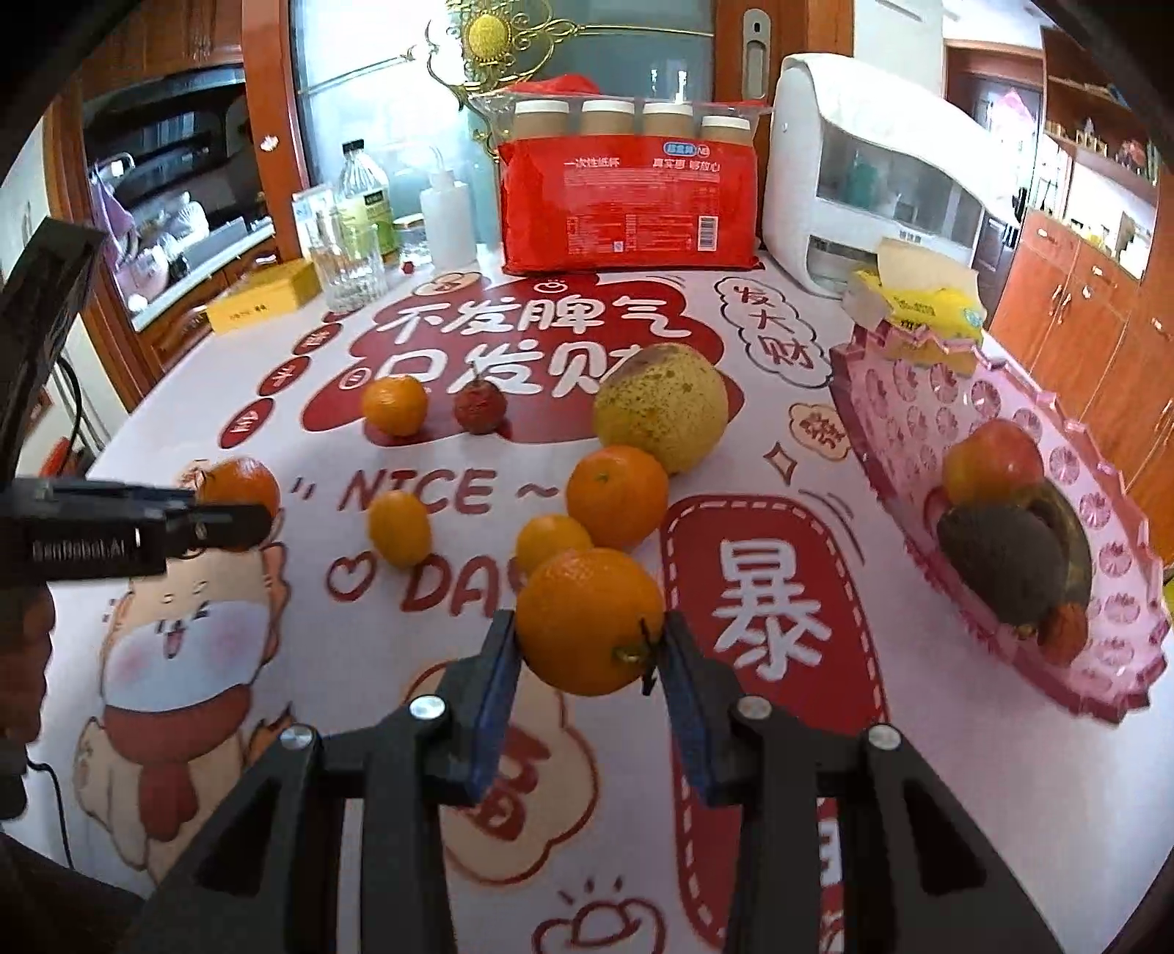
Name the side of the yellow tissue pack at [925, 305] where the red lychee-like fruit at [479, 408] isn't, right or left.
Right.

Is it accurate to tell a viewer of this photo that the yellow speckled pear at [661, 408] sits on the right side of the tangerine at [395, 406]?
Yes.

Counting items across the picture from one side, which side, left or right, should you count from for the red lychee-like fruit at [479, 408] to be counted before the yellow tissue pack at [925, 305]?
Left.

